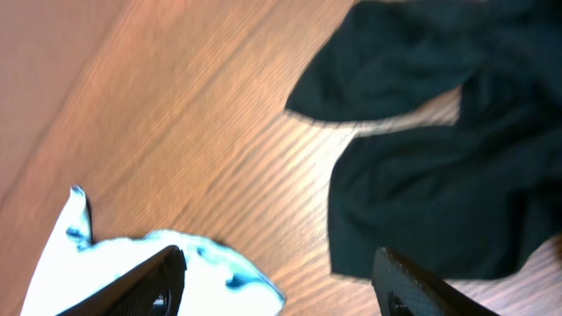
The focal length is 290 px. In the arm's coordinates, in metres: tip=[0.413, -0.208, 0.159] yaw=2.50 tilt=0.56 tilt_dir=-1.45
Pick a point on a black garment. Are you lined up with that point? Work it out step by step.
Black garment: pixel (445, 191)
Going straight down, the gripper lands at: (349, 196)
Error right in the picture ≈ 0.065 m
Error up in the picture ≈ 0.008 m
Picture right, in the arm's axes = (cos(yaw), sin(yaw)) = (cos(2.50), sin(2.50)) = (-0.801, 0.598)
Picture up, in the arm's axes = (-sin(yaw), cos(yaw)) = (-0.598, -0.801)
Move = error right · picture right + error up · picture up = 0.065 · (-0.801, 0.598) + 0.008 · (-0.598, -0.801) = (-0.057, 0.032) m
New position = tip + move = (0.413, -0.208) + (-0.057, 0.032) = (0.356, -0.176) m
Length of the move = √((-0.057)² + 0.032²) = 0.065 m
Lined up (within 0.02 m)? 0.065 ≥ 0.02, so no
